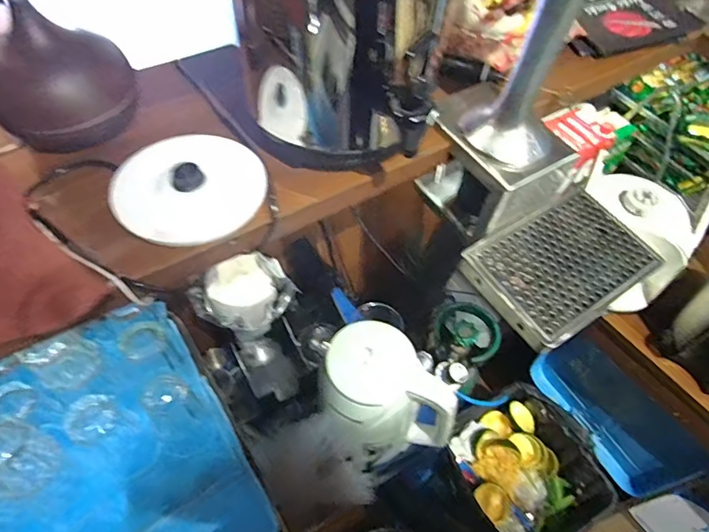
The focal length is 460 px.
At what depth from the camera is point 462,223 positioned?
0.677 meters

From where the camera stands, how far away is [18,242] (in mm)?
360

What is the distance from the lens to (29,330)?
0.370m

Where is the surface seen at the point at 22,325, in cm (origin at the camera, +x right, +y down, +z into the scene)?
(-26.3, 4.7, 36.6)

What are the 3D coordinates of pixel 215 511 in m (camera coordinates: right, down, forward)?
(-0.192, 0.338, 0.638)

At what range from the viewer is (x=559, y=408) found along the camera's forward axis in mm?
1105

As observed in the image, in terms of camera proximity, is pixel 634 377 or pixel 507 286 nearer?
pixel 507 286

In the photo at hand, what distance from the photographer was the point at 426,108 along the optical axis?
1.415 ft

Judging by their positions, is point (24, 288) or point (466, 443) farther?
point (466, 443)

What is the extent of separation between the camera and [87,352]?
0.590 metres

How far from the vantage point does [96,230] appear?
48.6 cm

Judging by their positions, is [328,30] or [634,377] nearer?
[328,30]

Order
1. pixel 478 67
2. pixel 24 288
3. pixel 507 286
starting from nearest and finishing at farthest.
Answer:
pixel 24 288, pixel 507 286, pixel 478 67

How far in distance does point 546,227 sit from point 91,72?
0.595 m

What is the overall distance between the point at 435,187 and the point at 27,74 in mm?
537

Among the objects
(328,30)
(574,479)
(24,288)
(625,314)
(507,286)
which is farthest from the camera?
(574,479)

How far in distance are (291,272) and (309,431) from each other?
395mm

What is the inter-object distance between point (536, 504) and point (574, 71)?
0.941 meters

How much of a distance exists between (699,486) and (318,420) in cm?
80.5

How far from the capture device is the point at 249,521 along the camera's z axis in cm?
62.5

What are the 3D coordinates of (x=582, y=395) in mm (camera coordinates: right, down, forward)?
(550, 313, 1115)

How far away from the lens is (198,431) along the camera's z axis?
0.690 metres

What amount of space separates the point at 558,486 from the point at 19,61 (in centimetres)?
130.9
